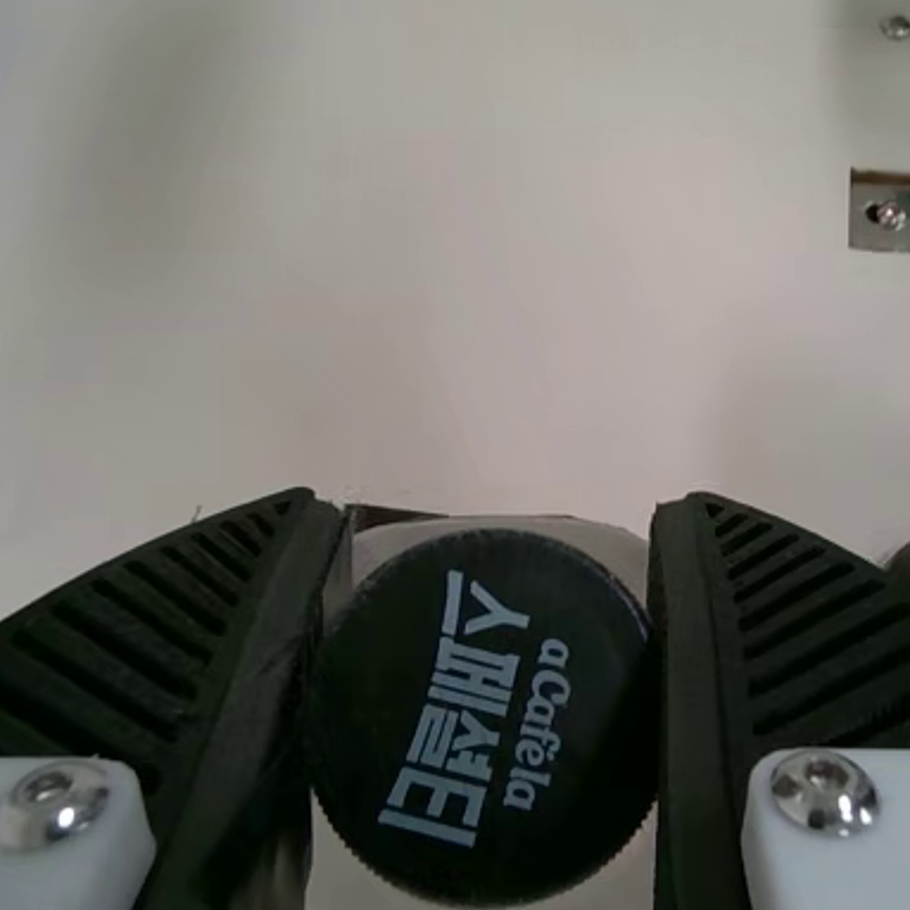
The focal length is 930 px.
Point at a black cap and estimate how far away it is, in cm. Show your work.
Position in the image: (485, 673)
Endpoints: (483, 531), (483, 904)
Span in pixels = 904 - 531 = 373 px
Physical span ≈ 3.8 cm
Distance = focal length × physical span / span in pixels = 930 × 3.8 / 373 = 9.5 cm
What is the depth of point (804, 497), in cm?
33.9
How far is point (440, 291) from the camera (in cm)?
37.4
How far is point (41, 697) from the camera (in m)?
0.082
